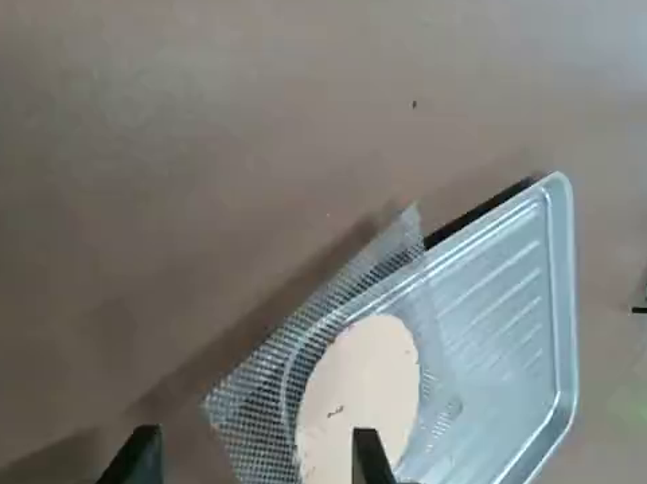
The camera's distance to pixel [642, 295] is greater than its distance to pixel [167, 15] by 35.9 cm.
The camera's distance to pixel [605, 194] is greater than its distance to pixel [456, 10] by 16.3 cm.
The camera's distance to pixel [499, 202] is greater than its distance to pixel [428, 190] by 4.9 cm.
